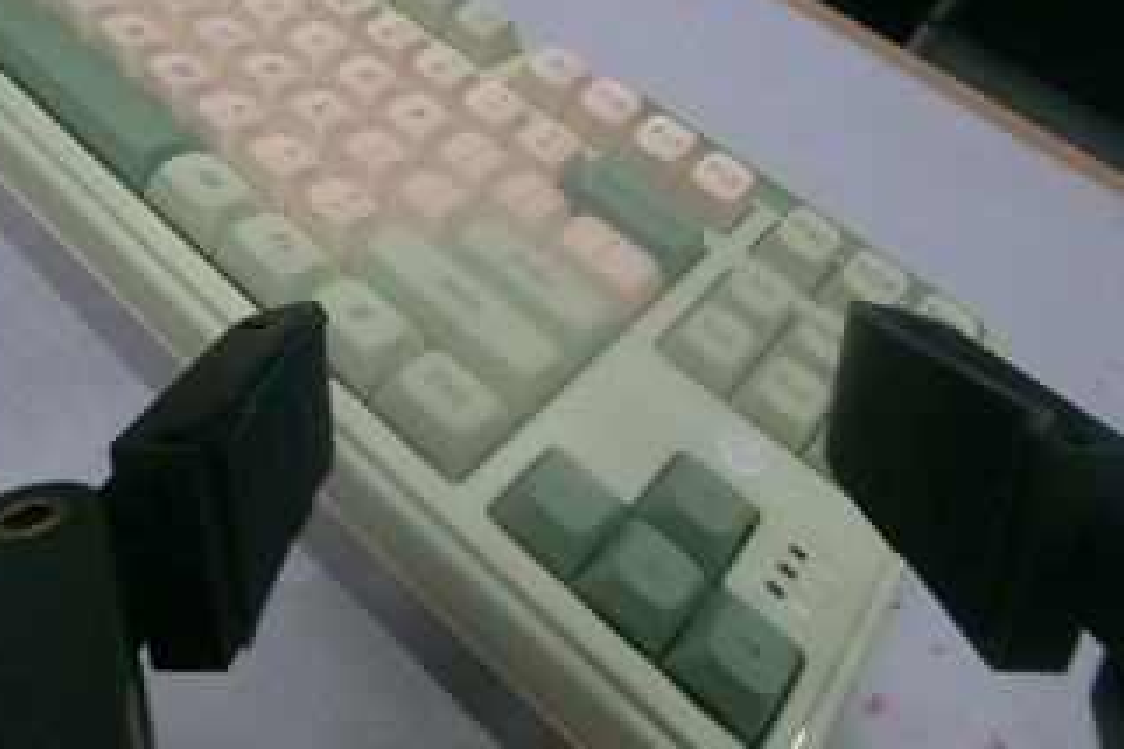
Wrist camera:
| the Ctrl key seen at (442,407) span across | 2.2 cm |
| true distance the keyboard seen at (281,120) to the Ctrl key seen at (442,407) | 9.1 cm |
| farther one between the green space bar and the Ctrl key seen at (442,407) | The green space bar |
